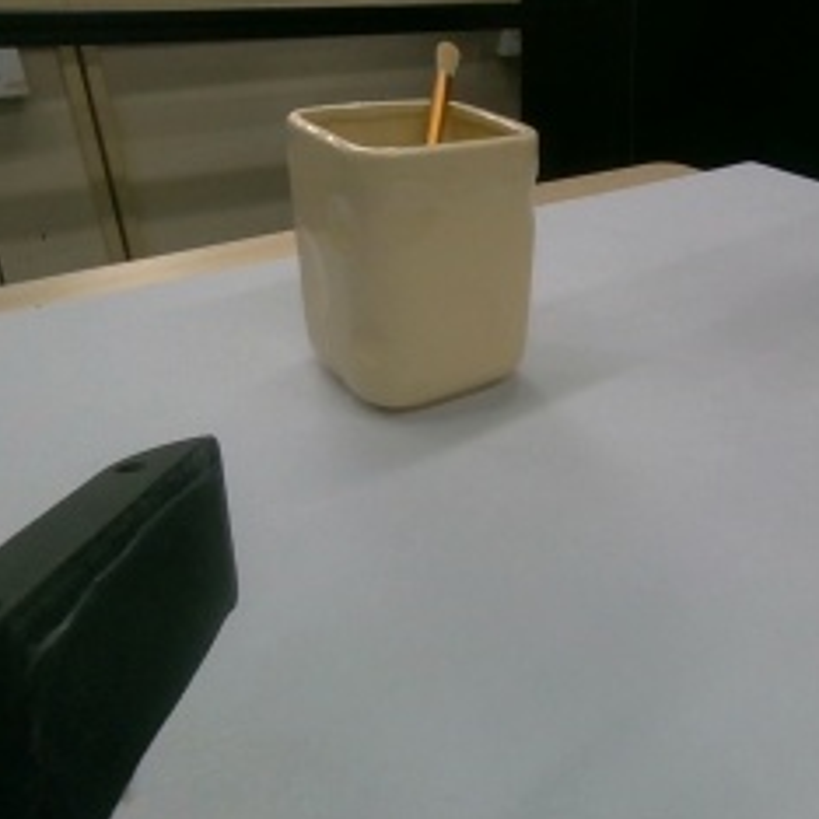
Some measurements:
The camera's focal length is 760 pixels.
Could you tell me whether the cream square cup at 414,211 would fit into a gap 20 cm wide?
Yes

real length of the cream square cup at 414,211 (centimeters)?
I'd put the cream square cup at 414,211 at 13.6 cm.

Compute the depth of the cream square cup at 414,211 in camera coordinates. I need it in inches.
10.8 in.

